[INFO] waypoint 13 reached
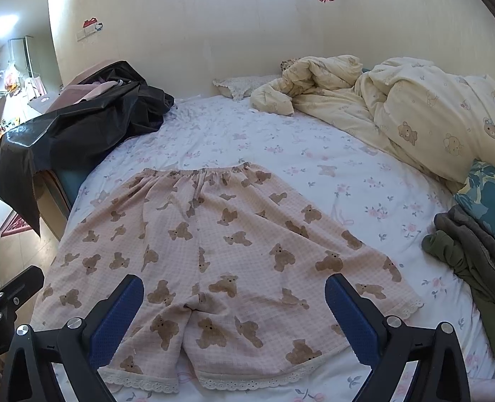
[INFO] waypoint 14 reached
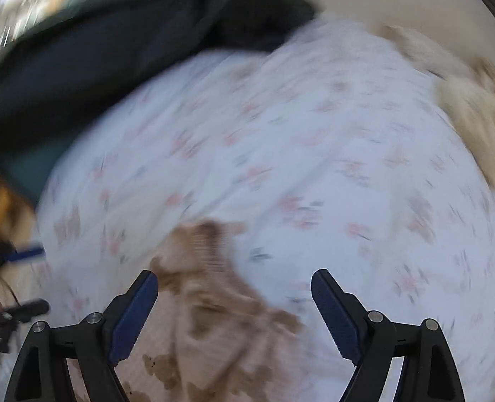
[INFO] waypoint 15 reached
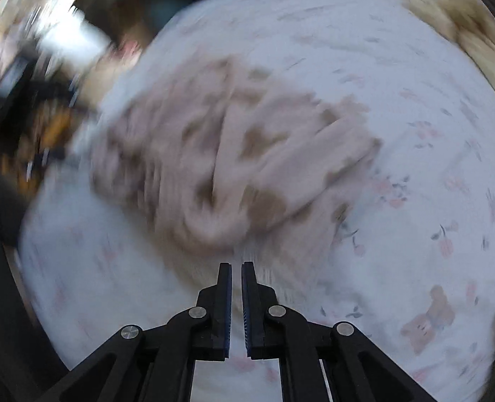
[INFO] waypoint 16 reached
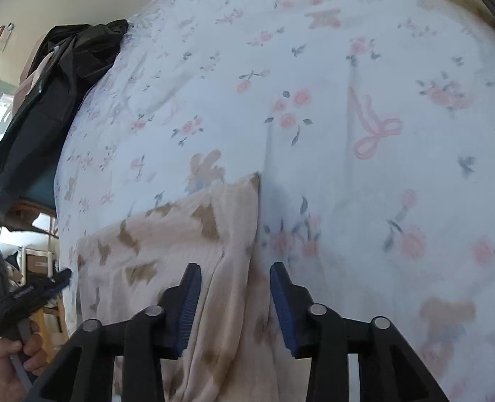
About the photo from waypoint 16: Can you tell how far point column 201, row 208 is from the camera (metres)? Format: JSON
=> {"answer_m": 0.183}
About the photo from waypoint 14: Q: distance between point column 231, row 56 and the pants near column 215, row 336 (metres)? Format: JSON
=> {"answer_m": 0.541}
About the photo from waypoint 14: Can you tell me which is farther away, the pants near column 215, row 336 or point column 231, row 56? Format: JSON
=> {"answer": "point column 231, row 56"}
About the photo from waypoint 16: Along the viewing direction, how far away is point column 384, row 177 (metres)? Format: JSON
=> {"answer_m": 0.134}
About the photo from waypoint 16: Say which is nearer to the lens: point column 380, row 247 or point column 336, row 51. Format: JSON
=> {"answer": "point column 380, row 247"}
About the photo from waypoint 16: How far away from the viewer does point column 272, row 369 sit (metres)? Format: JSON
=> {"answer_m": 0.124}
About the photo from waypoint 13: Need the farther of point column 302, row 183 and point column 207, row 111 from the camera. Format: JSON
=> {"answer": "point column 207, row 111"}
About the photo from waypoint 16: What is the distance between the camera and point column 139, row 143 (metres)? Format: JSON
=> {"answer_m": 0.301}
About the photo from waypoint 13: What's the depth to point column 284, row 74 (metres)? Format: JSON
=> {"answer_m": 0.921}
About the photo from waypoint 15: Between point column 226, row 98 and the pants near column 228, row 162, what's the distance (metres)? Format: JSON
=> {"answer_m": 0.104}
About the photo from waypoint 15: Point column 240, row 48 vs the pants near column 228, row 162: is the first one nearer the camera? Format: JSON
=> {"answer": false}
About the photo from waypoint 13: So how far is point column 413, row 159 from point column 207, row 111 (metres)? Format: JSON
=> {"answer_m": 1.004}
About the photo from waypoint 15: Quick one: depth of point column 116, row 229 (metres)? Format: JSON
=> {"answer_m": 0.223}
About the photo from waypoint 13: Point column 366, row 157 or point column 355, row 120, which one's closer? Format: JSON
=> {"answer": "point column 366, row 157"}
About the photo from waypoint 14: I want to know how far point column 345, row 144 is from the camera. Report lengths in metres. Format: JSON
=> {"answer_m": 0.295}
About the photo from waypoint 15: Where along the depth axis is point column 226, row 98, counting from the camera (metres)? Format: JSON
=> {"answer_m": 0.263}
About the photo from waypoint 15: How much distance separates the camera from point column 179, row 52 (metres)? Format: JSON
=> {"answer_m": 0.360}
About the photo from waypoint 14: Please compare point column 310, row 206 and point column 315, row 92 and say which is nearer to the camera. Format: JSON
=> {"answer": "point column 310, row 206"}
